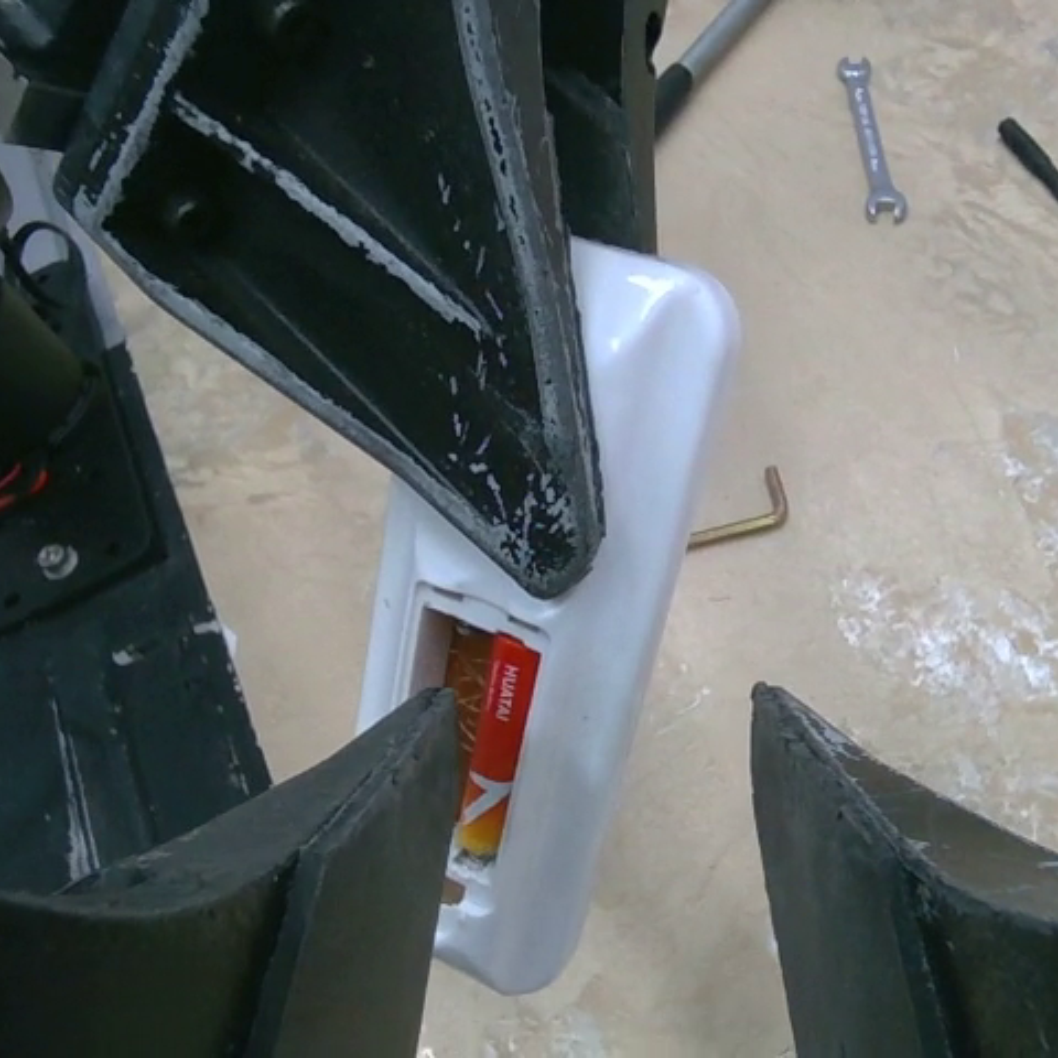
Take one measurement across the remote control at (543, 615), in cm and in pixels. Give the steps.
True size: about 4.7 cm
Edge pixels: (379, 573), (657, 645)
Size in the image = sqrt((657 - 379)^2 + (645 - 573)^2) = 287 px
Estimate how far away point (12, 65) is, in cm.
11.7
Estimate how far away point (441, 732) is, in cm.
13.0
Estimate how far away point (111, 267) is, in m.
0.450
